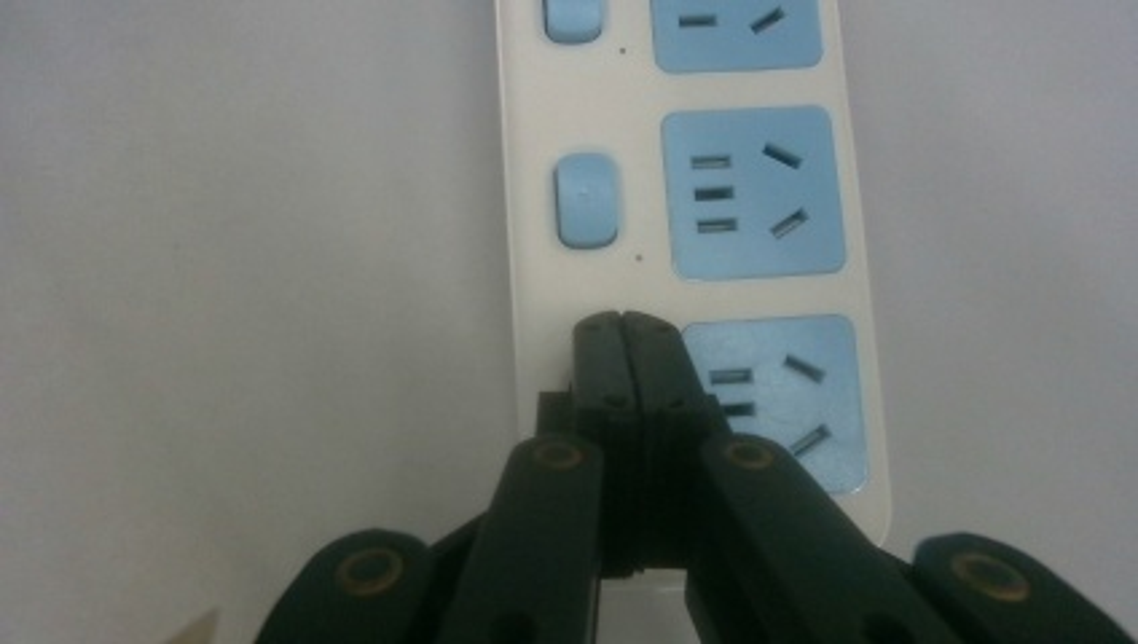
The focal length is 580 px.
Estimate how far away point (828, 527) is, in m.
0.06
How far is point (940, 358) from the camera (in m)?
0.14
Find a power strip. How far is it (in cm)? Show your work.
Location: (685, 202)
Endpoints: (513, 281), (864, 263)
Size in the image = √((864 − 513)² + (281 − 263)²) = 351 px
True size ≈ 6.9 cm
Distance from the camera = focal length × true size ÷ size in the image = 580 × 6.9 ÷ 351 = 11.4 cm
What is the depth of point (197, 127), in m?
0.14
